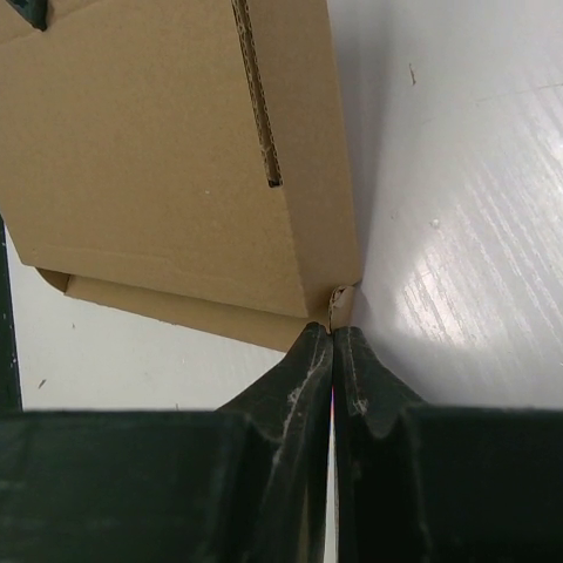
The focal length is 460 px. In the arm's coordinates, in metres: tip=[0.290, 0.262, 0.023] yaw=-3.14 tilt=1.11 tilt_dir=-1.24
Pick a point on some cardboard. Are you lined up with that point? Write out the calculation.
Cardboard: at (160, 140)
Where the gripper would land if it went straight down: (357, 336)
Error right in the image ≈ -0.043 m
Error up in the image ≈ 0.062 m
Image right, in the arm's axes = (cos(yaw), sin(yaw)) = (cos(-3.14), sin(-3.14)) = (-1.000, -0.002)
Image up, in the arm's axes = (-sin(yaw), cos(yaw)) = (0.002, -1.000)
Move = error right * image right + error up * image up = -0.043 * (-1.000, -0.002) + 0.062 * (0.002, -1.000) = (0.043, -0.062) m
Goal = tip + move = (0.290, 0.262) + (0.043, -0.062) = (0.333, 0.200) m
Length of the move = sqrt(0.043^2 + (-0.062)^2) = 0.075 m
Lined up (within 0.02 m)? 0.075 >= 0.02, so no
